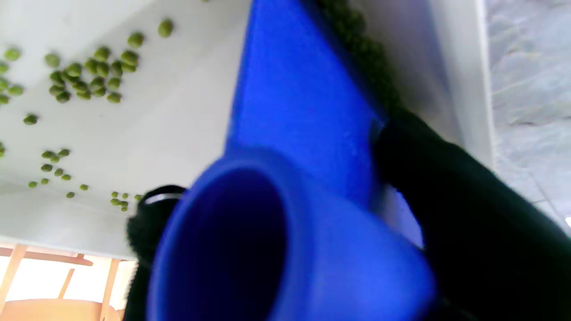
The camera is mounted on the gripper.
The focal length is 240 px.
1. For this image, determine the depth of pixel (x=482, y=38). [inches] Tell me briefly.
From the lens, pixel (x=482, y=38) is about 3.8 in away.
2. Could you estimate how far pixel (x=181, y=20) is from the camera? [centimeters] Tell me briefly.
Pixel (x=181, y=20) sits 9.1 cm from the camera.
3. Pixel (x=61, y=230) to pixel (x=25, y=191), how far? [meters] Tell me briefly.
Measured point to point, pixel (x=61, y=230) and pixel (x=25, y=191) are 0.042 m apart.
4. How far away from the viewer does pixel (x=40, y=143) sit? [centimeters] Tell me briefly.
The camera sees pixel (x=40, y=143) at a depth of 15.0 cm.
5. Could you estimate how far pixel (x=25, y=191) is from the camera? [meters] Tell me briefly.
The distance from the camera to pixel (x=25, y=191) is 0.193 m.
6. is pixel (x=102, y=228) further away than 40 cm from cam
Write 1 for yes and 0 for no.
0
